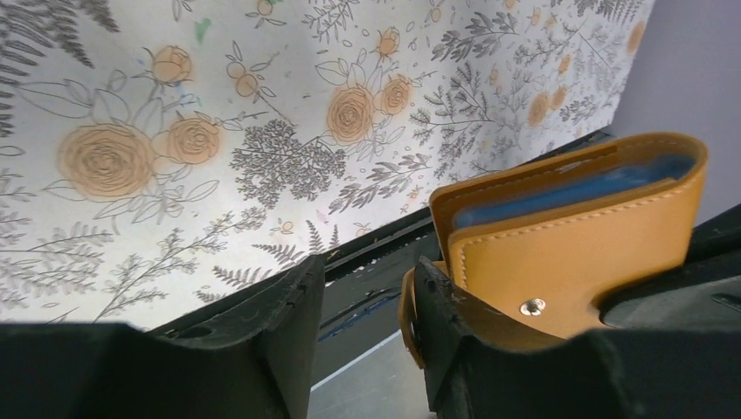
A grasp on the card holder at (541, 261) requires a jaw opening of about 7 centimetres.
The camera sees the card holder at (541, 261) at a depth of 12 centimetres.
